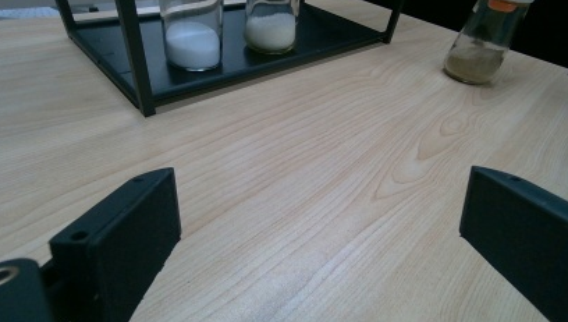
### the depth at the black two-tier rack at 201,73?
Depth: 30.4 cm.

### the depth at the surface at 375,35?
Depth: 44.9 cm.

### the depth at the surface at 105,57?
Depth: 29.9 cm.

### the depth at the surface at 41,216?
Depth: 17.2 cm.

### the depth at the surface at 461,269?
Depth: 17.9 cm.

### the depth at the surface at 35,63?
Depth: 30.1 cm.

